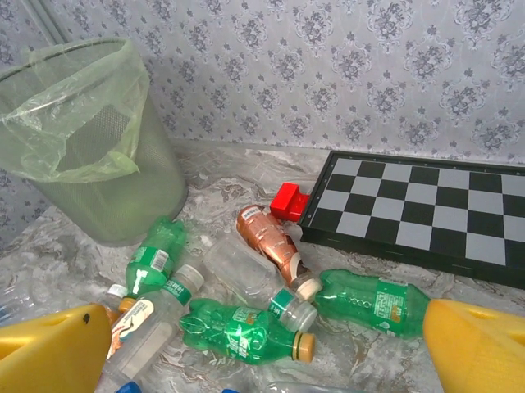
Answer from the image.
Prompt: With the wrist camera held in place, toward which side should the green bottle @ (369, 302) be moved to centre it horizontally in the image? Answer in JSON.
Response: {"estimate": "left"}

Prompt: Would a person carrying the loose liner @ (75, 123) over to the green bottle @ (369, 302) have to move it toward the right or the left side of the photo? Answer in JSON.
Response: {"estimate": "right"}

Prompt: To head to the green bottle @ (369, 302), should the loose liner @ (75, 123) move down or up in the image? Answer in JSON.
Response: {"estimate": "down"}

